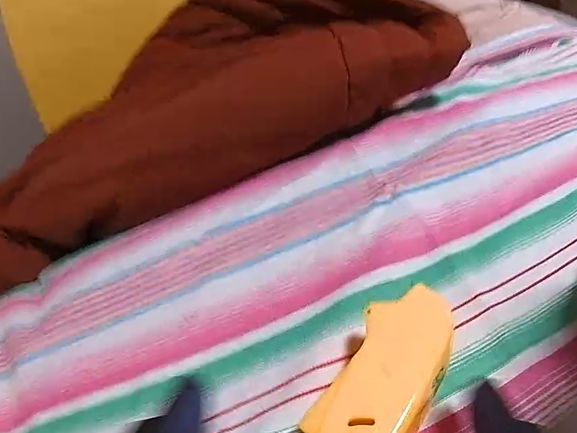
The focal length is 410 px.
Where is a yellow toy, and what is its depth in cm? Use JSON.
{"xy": [363, 421], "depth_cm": 11.3}
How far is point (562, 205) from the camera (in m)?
0.185
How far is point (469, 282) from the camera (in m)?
0.167
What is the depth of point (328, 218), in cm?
20.8
